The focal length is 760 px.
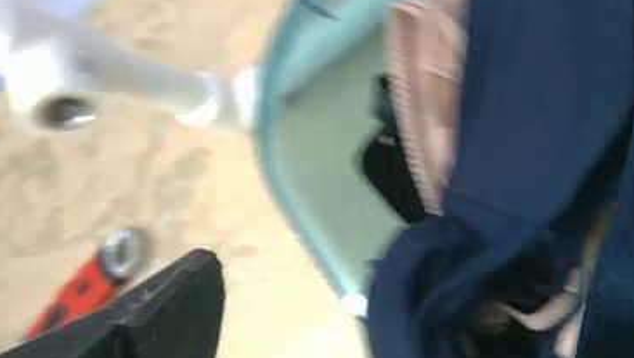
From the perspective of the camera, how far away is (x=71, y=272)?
0.59 meters

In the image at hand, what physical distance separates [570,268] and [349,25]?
0.19 metres

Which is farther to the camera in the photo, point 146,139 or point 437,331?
point 146,139

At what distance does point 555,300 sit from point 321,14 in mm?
192

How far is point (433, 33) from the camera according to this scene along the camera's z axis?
0.34 meters

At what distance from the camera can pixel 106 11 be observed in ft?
2.04

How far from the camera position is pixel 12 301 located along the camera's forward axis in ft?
2.05

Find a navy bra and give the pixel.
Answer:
(563, 54)

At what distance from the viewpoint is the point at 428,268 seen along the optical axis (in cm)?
25.4

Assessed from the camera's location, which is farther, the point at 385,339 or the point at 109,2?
the point at 109,2

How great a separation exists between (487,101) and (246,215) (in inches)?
9.59

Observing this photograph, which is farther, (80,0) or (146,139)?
(80,0)

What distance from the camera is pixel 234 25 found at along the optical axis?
0.53 m

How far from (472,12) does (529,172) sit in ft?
0.30

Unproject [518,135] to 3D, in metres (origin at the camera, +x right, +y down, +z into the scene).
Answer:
(0.068, -0.015, 0.247)

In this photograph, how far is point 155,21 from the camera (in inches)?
22.81

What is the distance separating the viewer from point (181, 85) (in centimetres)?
43.6

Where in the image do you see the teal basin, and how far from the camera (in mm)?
(307, 89), 376 mm

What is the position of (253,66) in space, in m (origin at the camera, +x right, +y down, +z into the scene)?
(-0.037, -0.068, 0.464)
